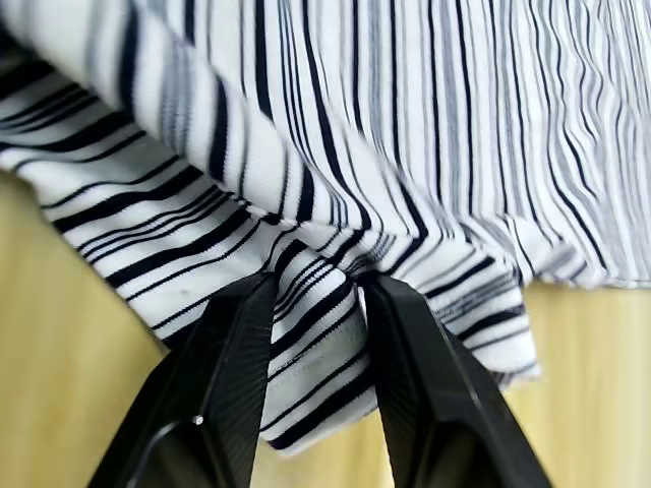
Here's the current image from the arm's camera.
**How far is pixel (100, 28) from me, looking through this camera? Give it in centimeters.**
Its depth is about 7.3 cm.

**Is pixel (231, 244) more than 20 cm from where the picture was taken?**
Nope.

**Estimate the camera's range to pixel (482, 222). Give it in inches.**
Roughly 5.1 in from the viewpoint.

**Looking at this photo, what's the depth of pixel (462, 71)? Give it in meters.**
The depth is 0.147 m.

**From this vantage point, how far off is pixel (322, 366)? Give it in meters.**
Pixel (322, 366) sits about 0.094 m away.

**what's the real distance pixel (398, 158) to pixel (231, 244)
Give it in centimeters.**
I get 7.7 cm.

